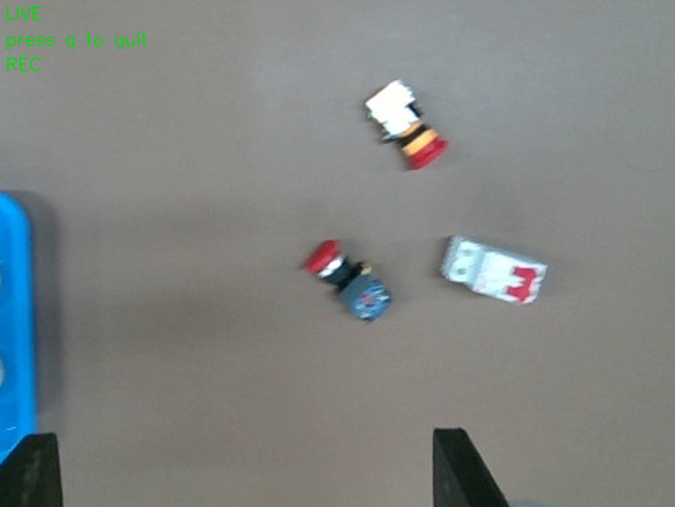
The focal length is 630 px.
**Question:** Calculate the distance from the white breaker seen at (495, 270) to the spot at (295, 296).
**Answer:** ~7 inches

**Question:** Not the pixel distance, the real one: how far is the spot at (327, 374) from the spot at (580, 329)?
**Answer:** ~10 inches

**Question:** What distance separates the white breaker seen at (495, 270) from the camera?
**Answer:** ~21 inches

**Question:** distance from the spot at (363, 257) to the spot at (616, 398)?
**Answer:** ~11 inches

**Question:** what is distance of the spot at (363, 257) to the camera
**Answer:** ~24 inches

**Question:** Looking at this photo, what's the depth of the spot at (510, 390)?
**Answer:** ~25 inches

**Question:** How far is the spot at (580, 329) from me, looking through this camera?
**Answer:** ~25 inches

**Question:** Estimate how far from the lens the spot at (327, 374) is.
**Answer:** ~24 inches

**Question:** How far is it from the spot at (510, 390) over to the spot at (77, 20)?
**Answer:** ~21 inches

